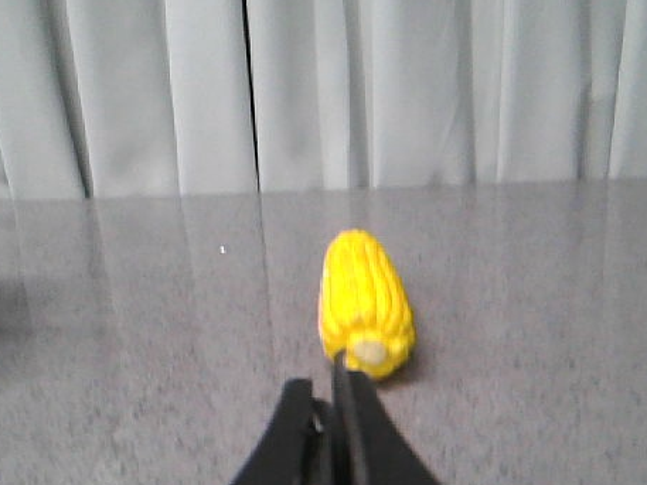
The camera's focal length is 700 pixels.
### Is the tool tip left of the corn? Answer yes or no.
yes

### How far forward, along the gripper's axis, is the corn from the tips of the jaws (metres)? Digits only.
0.223

